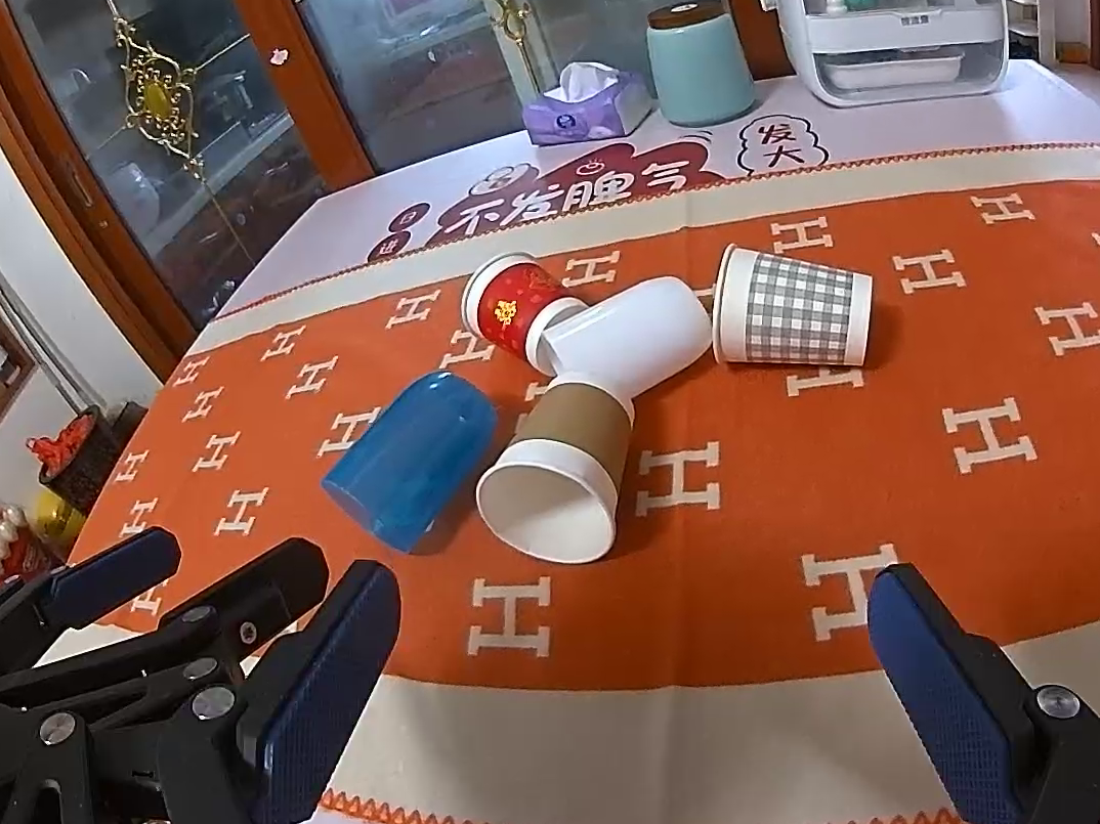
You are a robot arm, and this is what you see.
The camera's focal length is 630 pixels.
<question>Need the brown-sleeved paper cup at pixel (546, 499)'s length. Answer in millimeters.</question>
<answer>close to 100mm</answer>
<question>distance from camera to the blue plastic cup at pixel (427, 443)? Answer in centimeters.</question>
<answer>That's 35.3cm.</answer>
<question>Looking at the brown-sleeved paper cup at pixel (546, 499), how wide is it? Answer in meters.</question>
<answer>About 0.059m.</answer>
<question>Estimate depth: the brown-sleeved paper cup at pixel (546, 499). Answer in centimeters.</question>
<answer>Roughly 32.8cm.</answer>
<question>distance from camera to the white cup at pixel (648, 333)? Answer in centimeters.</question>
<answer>It's roughly 36.9cm from the lens.</answer>
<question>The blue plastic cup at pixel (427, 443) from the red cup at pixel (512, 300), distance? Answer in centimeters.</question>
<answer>That's roughly 11.6cm.</answer>
